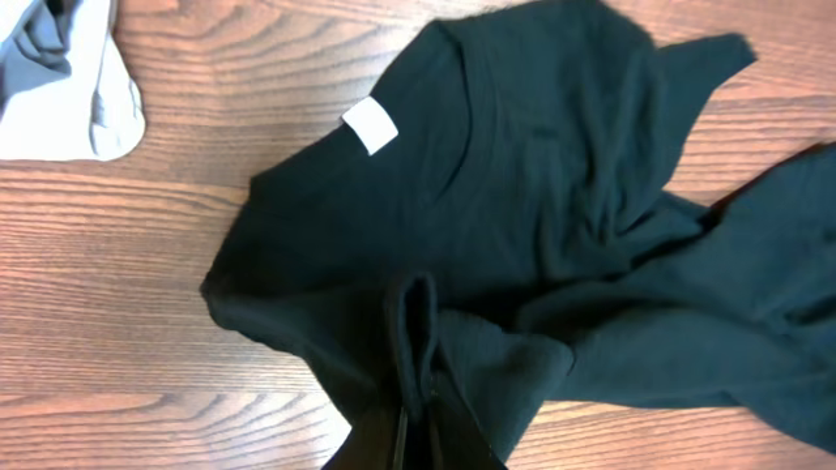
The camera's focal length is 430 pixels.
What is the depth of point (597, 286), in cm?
34.6
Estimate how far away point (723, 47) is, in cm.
33.9
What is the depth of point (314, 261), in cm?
31.1
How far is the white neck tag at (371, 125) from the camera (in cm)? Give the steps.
Actual size ≈ 3.4 cm
Edges: (357, 105), (385, 144)
Size in pixels = √((385 - 357)² + (144 - 105)²) = 48 px
Depth = focal length × actual size / size in pixels = 430 × 3.4 / 48 = 30.5 cm
